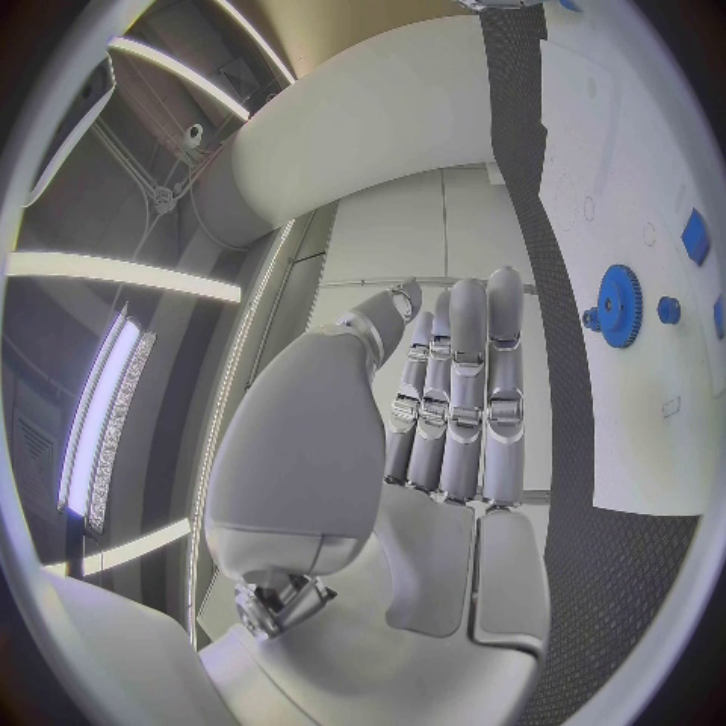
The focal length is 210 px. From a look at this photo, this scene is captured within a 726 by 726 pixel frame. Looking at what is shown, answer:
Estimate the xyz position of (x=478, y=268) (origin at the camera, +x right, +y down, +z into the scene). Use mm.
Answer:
(536, -372, 868)

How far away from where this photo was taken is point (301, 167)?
91.5 cm

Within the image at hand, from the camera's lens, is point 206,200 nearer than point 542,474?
No

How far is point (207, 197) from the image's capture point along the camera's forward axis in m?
1.051

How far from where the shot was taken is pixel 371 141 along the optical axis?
781mm

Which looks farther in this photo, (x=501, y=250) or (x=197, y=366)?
(x=197, y=366)

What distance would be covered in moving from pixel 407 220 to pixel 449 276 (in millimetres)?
400

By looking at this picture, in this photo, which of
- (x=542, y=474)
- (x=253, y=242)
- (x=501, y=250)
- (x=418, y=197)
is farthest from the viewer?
(x=253, y=242)

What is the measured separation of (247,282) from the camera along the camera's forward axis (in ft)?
4.175

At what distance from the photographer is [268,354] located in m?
1.335

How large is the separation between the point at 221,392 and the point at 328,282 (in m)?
0.880

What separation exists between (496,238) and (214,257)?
196.5 cm

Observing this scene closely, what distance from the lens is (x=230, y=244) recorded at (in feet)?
4.427

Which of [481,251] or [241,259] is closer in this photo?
[481,251]

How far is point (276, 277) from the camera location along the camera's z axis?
141.4cm

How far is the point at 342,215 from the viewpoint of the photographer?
1.244 metres

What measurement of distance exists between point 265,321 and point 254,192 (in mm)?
723

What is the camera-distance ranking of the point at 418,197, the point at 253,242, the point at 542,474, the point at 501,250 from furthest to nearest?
the point at 253,242 → the point at 418,197 → the point at 501,250 → the point at 542,474

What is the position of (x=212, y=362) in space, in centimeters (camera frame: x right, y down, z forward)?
(-107.1, -1.6, 119.5)

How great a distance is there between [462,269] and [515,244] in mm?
336

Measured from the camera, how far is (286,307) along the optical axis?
1384 millimetres

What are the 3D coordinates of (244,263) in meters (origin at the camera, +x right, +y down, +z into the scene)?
(-0.956, -0.631, 1.368)

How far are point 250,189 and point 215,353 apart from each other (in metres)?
0.908
